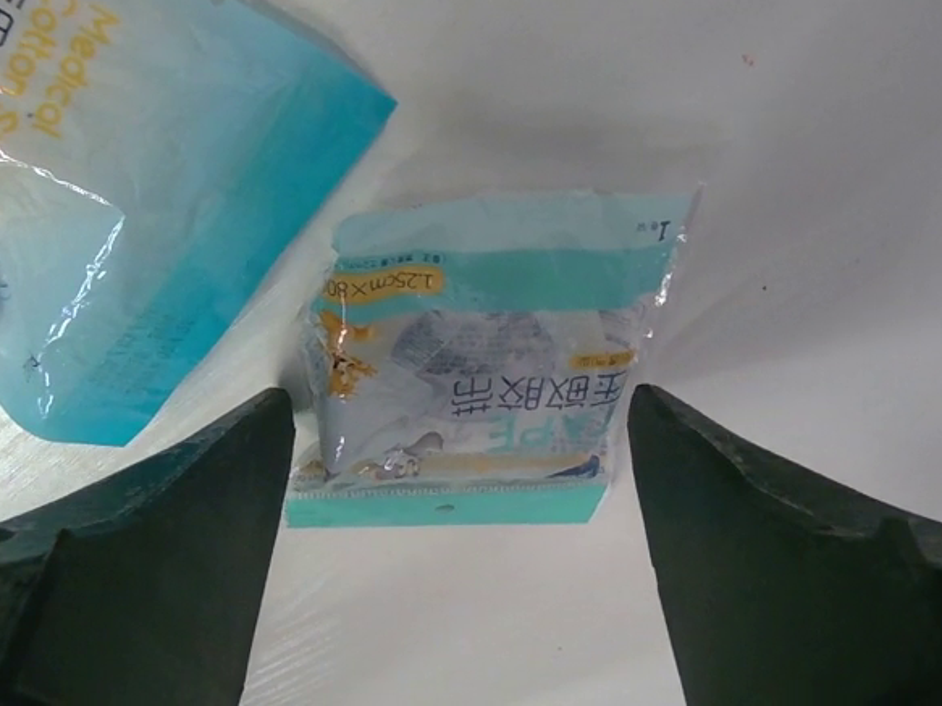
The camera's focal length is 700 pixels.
Width-wise, the bag at pixel (x=488, y=301) comes in at 6 cm.
The bag at pixel (x=488, y=301) appears at a camera distance of 12 cm.
